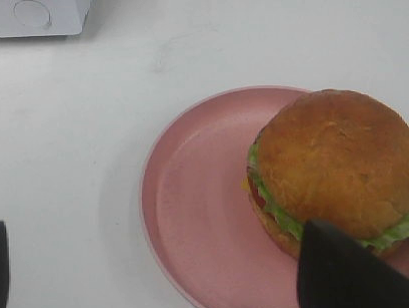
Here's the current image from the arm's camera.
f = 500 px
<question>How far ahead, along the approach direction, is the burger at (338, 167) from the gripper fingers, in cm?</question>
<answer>Looks like 16.9 cm.</answer>
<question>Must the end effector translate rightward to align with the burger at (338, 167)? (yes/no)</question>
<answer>Yes</answer>
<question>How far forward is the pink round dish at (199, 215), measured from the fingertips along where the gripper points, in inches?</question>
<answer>9.3 in.</answer>
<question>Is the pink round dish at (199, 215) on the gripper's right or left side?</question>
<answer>Right, I think.</answer>
